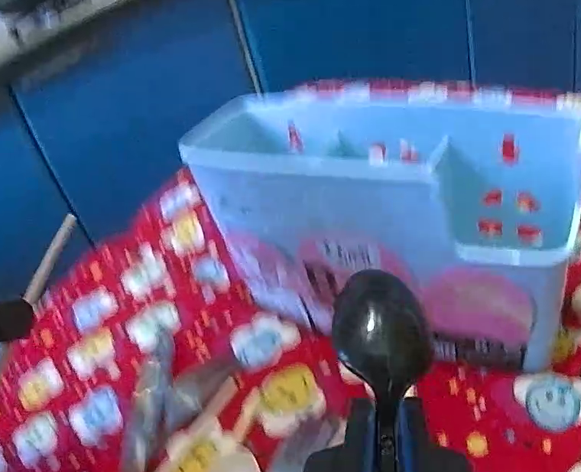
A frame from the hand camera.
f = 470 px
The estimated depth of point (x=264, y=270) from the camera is 10 inches.
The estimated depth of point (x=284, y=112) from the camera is 10 inches.
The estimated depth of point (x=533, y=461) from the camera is 6 inches.
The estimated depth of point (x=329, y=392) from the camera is 9 inches.
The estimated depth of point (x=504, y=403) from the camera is 7 inches.
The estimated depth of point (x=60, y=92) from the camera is 26 inches.
